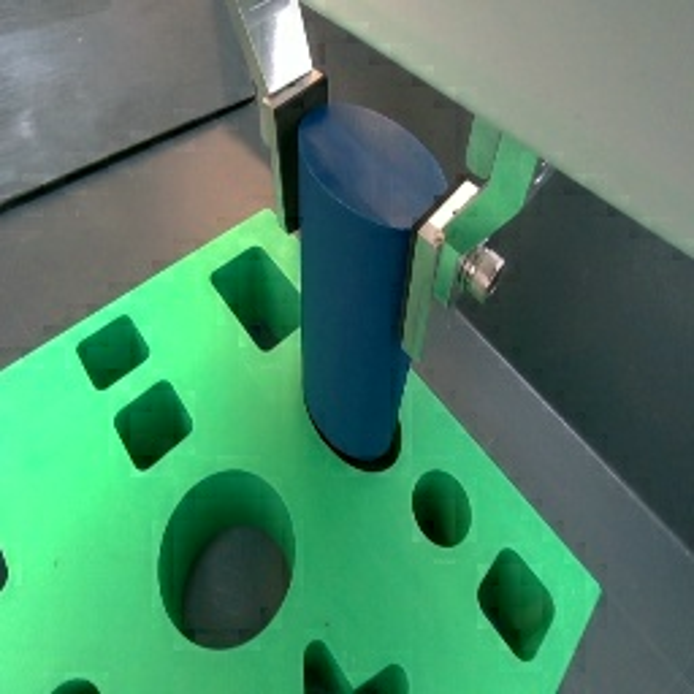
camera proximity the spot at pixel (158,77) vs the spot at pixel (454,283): the spot at pixel (454,283)
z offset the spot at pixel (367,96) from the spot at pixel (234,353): 12.0 cm
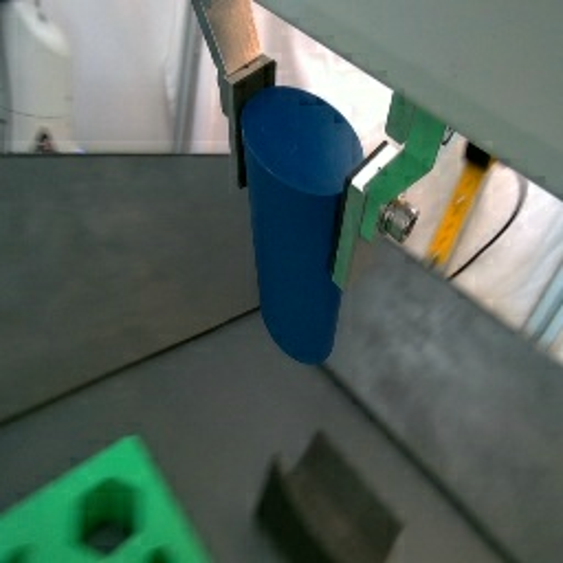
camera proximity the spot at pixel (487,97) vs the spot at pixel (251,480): the spot at pixel (487,97)
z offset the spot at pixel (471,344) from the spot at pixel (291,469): 9.0 cm
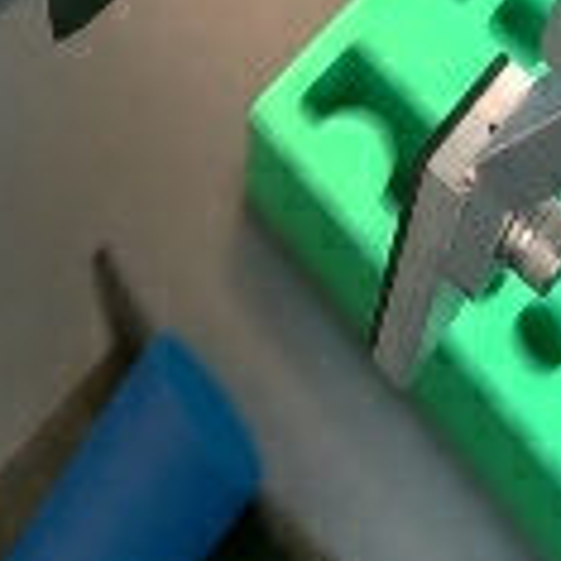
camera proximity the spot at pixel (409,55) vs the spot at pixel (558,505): the spot at pixel (558,505)
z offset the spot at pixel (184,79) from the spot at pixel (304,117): 6.1 cm
